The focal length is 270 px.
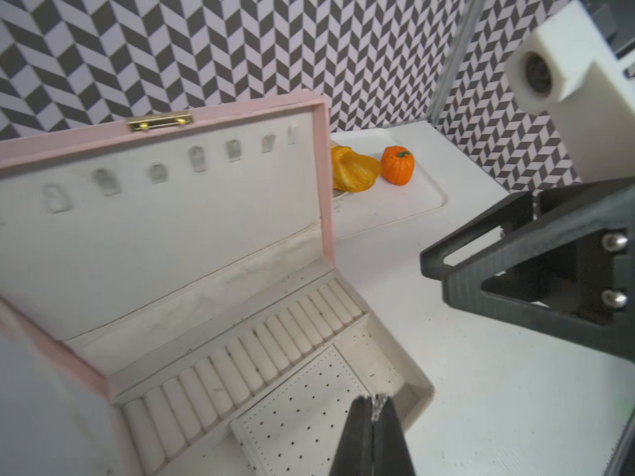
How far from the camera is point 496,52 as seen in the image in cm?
58.8

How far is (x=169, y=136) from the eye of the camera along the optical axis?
188 millimetres

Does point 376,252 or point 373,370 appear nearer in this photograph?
point 373,370

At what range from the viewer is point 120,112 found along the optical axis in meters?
0.44

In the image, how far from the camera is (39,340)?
211 millimetres

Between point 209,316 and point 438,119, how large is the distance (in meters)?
0.80

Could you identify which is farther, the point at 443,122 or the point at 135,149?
the point at 443,122

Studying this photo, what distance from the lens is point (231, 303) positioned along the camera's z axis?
304 mm

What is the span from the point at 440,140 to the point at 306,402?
0.69m

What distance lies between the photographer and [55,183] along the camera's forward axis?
169 mm

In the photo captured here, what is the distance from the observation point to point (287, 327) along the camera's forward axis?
30.4 centimetres

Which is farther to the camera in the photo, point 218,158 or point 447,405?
point 447,405

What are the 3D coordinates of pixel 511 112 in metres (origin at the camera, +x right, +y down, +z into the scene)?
(0.458, -0.278, 0.588)

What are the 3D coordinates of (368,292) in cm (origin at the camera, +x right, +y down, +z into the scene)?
(8.0, 7.8, 39.4)

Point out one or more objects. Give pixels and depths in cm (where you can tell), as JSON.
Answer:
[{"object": "perforated panel", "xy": [302, 415], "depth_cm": 25.5}, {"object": "ring rolls", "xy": [270, 348]}]

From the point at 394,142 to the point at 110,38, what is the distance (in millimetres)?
533

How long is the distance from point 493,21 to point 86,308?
0.85 m

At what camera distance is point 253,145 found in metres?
0.23
